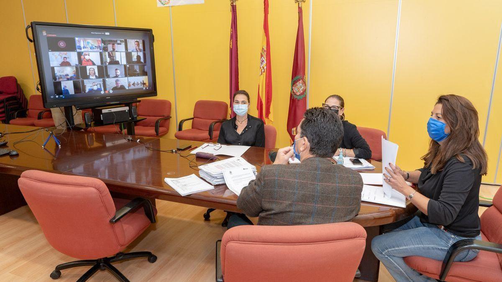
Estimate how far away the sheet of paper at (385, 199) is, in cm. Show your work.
Edges: (361, 193), (406, 200)
Actual size ≈ 24.4 cm
Size in pixels = √((406 - 361)² + (200 - 193)²) = 46 px
Focal length ≈ 320 px
Distance = focal length × actual size / size in pixels = 320 × 24.4 / 46 = 169.7 cm
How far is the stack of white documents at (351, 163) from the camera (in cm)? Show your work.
Edges: (333, 159), (372, 165)
Actual size ≈ 27.5 cm
Size in pixels = √((372 - 333)² + (165 - 159)²) = 39 px
Distance = focal length × actual size / size in pixels = 320 × 27.5 / 39 = 225.6 cm
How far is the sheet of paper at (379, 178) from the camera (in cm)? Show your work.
Edges: (363, 181), (411, 183)
Actual size ≈ 30.2 cm
Size in pixels = √((411 - 363)² + (183 - 181)²) = 48 px
Distance = focal length × actual size / size in pixels = 320 × 30.2 / 48 = 201.3 cm
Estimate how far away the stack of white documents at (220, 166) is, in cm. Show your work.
Edges: (201, 178), (252, 164)
Actual size ≈ 33.8 cm
Size in pixels = √((252 - 201)² + (178 - 164)²) = 53 px
Distance = focal length × actual size / size in pixels = 320 × 33.8 / 53 = 204.1 cm
